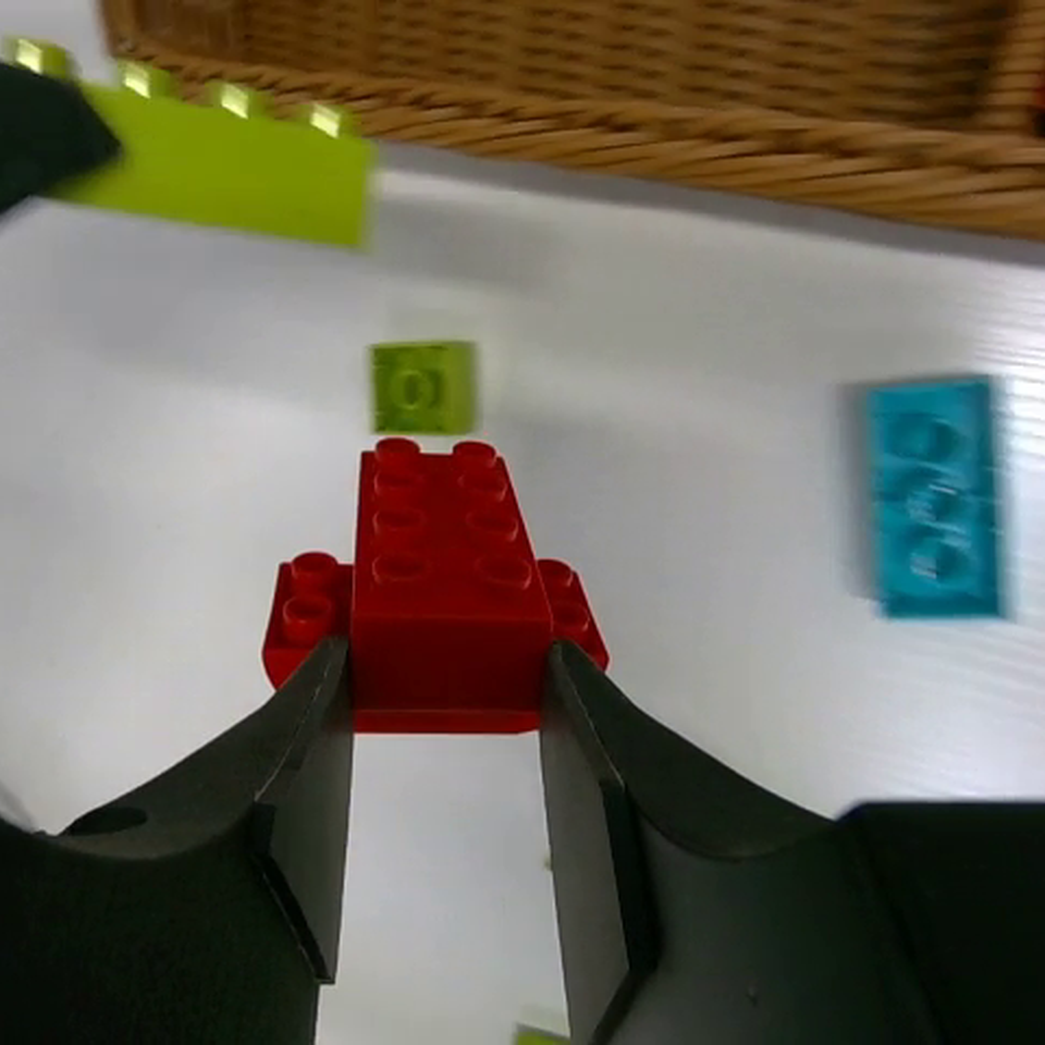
Query: How far should the jaws open to grab the green plastic brick seen at (x=421, y=379), in mm? Reply in plain English.
Result: To grasp the green plastic brick seen at (x=421, y=379), the gripper must open about 35 mm.
Query: Estimate how far the wicker tray seen at (x=895, y=131) lies from the green plastic brick seen at (x=421, y=379) in the physical scene. (Unit: mm) Reply in plain English.
Result: As the crow flies, the green plastic brick seen at (x=421, y=379) to the wicker tray seen at (x=895, y=131) is 157 mm.
